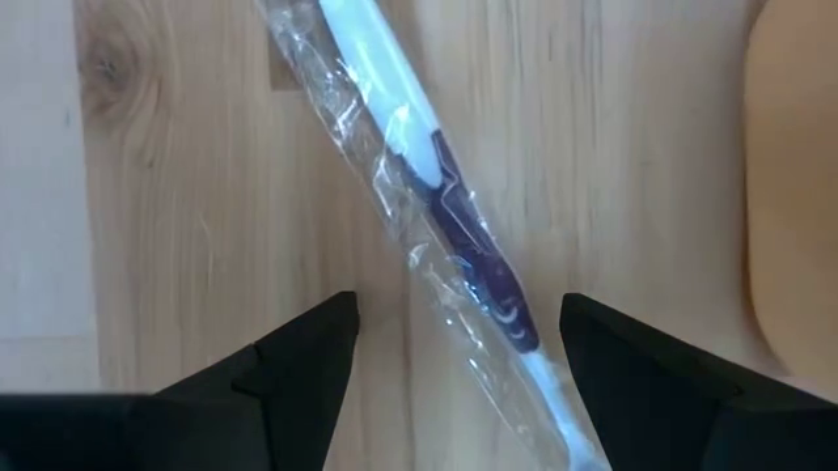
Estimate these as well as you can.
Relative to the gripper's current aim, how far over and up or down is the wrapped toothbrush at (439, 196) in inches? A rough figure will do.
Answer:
Shift it 0 inches left and 1 inch up.
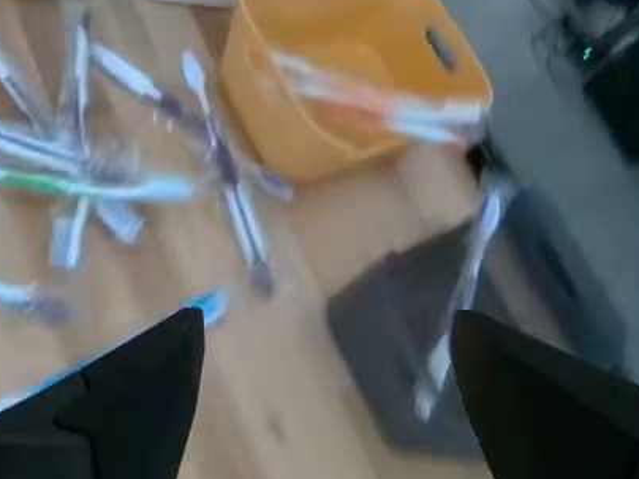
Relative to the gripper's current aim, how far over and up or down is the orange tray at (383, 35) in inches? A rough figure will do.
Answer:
Shift it 3 inches right and 3 inches up.
